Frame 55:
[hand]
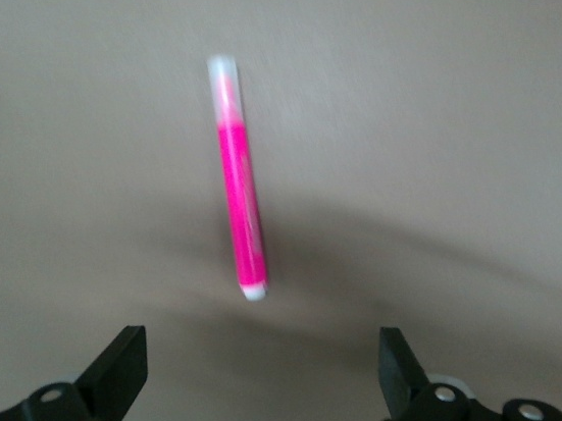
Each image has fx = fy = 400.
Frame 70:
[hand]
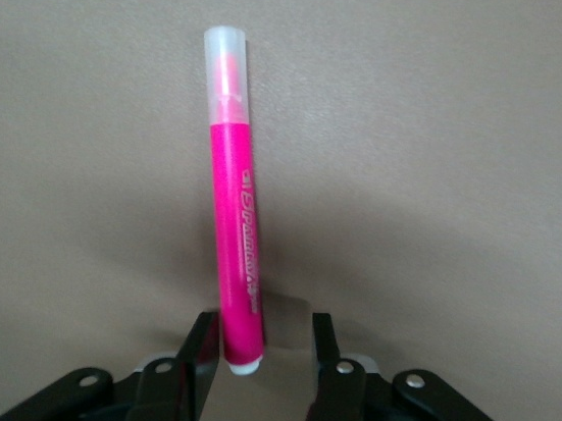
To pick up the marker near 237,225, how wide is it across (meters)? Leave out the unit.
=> 0.015
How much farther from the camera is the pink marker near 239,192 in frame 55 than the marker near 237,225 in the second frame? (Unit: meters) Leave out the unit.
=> 0.068
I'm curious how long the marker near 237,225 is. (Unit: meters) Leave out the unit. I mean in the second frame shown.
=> 0.129
